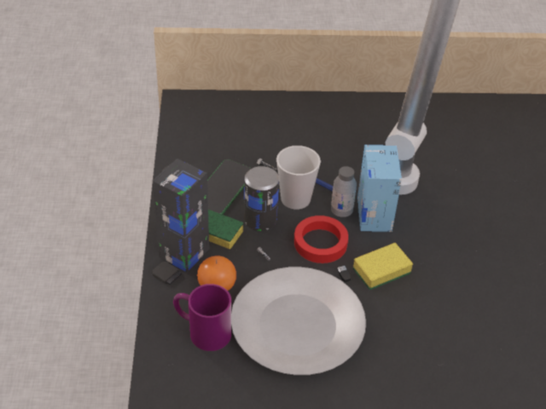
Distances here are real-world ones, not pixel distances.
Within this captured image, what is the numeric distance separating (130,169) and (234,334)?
167.8cm

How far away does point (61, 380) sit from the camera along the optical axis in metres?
2.496

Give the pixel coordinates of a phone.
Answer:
(225, 185)

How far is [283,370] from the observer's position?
1496 mm

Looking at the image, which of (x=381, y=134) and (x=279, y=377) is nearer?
(x=279, y=377)

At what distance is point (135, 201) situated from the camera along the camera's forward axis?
3014 mm

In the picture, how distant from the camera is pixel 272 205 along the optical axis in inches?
67.27

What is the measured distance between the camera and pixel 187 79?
205.0 cm

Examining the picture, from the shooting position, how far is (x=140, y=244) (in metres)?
2.873

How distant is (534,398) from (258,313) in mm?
501

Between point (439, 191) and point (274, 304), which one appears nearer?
point (274, 304)

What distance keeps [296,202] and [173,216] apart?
304 millimetres

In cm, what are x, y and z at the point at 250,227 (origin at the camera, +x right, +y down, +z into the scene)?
(-4.5, 4.7, 175.0)

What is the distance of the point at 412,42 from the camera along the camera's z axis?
199.0cm

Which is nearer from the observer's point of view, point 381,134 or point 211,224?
point 211,224

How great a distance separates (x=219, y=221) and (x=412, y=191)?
1.371ft

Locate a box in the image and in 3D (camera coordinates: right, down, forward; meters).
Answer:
(182, 214), at (-0.162, 0.017, 1.560)

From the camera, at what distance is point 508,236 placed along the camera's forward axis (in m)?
1.765

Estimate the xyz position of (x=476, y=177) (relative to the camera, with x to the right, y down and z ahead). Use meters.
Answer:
(0.437, -0.058, 1.885)
